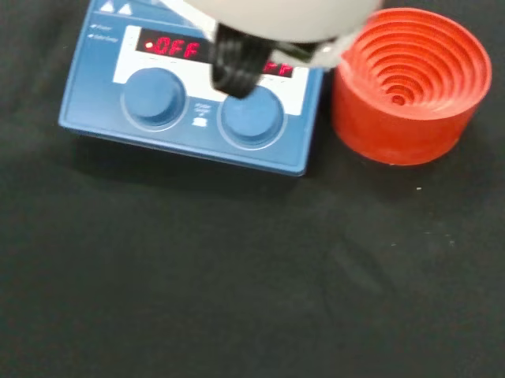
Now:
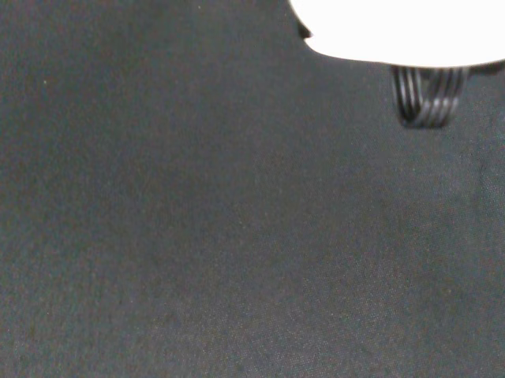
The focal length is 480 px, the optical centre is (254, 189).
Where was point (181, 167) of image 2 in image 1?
[97, 316]
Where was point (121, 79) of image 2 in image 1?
[53, 255]
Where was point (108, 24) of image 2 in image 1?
[45, 218]
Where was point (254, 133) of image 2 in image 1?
[155, 283]
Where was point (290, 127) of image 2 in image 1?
[182, 276]
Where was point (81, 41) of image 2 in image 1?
[23, 232]
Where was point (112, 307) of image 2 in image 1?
out of view
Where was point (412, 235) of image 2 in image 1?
[279, 347]
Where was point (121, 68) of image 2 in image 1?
[53, 248]
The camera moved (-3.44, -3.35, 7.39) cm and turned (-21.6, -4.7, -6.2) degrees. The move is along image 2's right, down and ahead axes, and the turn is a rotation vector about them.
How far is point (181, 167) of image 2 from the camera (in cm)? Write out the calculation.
In image 1: (97, 316)
Lens distortion: small
Without the rotation = (97, 316) rotated by (21.6, 4.7, 6.2) degrees = (140, 117)
Shift in y = 117 - 167 = -50 px
Pixels from centre = 117 - 189 = -72 px
Depth = (focal length × move down - pixels from centre × move ahead) / shift = (480 × (-3.35) - (-72) × 7.39) / (-50) = (-1608 - (-532.08)) / (-50) = -1075.92 / (-50) = 21.5 cm
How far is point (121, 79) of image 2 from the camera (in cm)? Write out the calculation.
In image 1: (53, 255)
Lens distortion: small
Without the rotation = (53, 255) rotated by (21.6, 4.7, 6.2) degrees = (97, 52)
Shift in y = 52 - 79 = -27 px
Pixels from centre = 52 - 189 = -137 px
Depth = (focal length × move down - pixels from centre × move ahead) / shift = (480 × (-3.35) - (-137) × 7.39) / (-27) = (-1608 - (-1012.43)) / (-27) = -595.57 / (-27) = 22.1 cm
